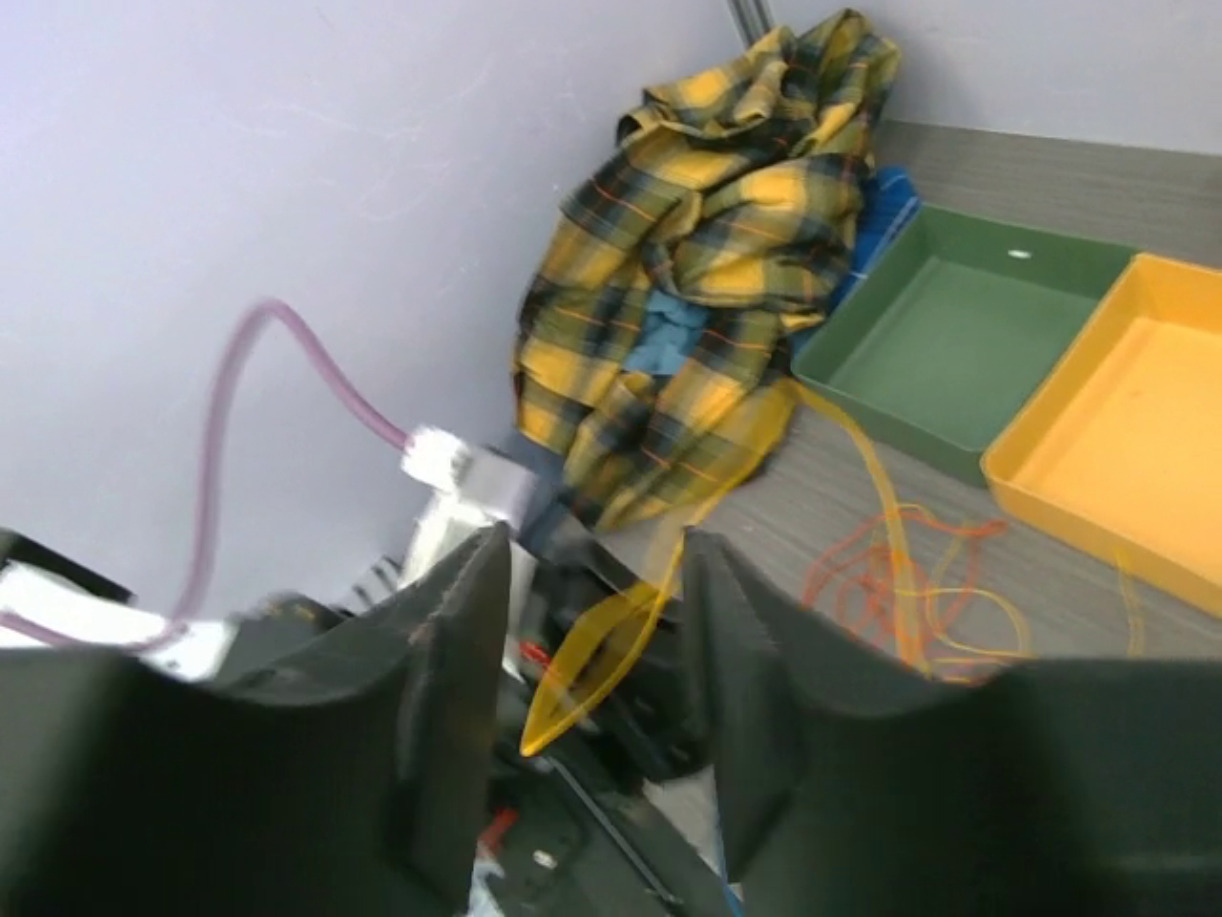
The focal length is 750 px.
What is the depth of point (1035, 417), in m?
0.530
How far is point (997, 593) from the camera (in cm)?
52.0
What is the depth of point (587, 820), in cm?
57.5
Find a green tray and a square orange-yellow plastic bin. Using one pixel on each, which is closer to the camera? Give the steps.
Green tray: pixel (961, 319), depth ≈ 65.0 cm
Square orange-yellow plastic bin: pixel (1104, 463), depth ≈ 52.6 cm
Depths: 52.6 < 65.0
Answer: square orange-yellow plastic bin
